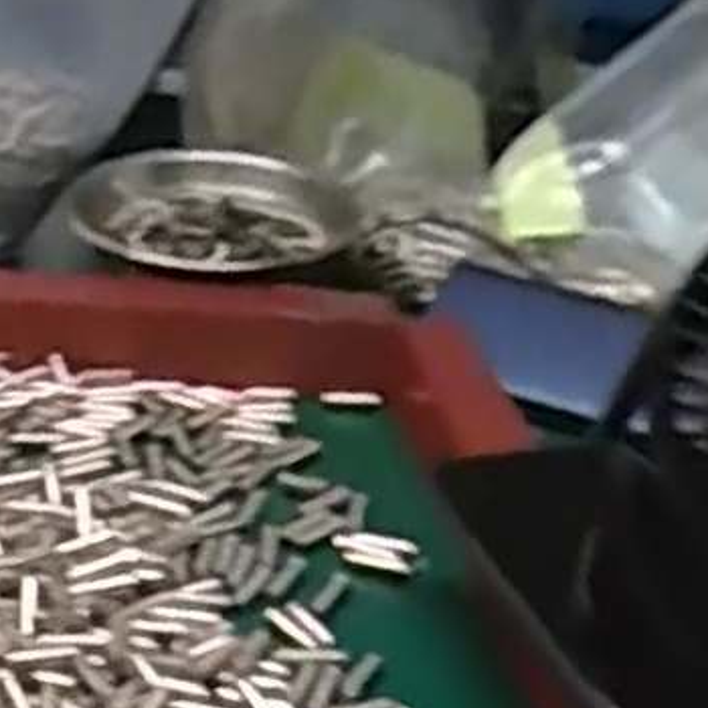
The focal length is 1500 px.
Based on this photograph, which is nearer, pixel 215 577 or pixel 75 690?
pixel 75 690

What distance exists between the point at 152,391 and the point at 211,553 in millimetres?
110

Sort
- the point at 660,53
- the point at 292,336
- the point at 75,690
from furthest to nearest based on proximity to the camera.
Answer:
the point at 660,53 → the point at 292,336 → the point at 75,690

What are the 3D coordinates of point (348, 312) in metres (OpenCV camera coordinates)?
(-0.002, -0.016, 0.596)

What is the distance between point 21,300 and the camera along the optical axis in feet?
1.885

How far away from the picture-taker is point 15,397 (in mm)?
564

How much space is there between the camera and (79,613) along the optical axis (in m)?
0.447

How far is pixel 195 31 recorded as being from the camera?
0.678 m

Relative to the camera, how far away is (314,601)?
478mm

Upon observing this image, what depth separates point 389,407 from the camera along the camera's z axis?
604 millimetres

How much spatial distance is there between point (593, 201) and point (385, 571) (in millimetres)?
245

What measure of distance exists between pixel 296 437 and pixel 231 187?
0.571 ft

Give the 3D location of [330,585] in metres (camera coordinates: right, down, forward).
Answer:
(-0.008, 0.075, 0.486)

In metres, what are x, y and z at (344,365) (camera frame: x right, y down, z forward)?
(-0.004, 0.005, 0.596)

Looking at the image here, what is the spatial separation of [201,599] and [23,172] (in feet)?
0.834

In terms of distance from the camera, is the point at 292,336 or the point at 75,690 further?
the point at 292,336

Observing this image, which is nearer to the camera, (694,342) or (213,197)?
(694,342)

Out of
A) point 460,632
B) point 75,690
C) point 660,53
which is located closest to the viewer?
point 75,690

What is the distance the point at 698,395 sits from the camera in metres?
0.505

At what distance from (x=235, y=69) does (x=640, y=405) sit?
0.885 ft

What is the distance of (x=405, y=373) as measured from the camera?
0.600 meters

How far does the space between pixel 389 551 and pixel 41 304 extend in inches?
6.80

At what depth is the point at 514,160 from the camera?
0.680 metres
